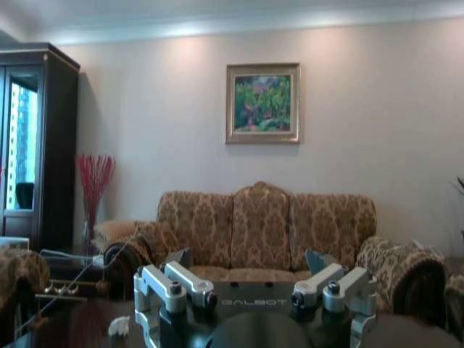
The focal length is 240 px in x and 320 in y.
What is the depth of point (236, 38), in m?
2.603
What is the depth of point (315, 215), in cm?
206.3
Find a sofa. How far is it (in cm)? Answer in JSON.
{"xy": [264, 224], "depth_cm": 213.2}
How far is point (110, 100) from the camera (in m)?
2.714
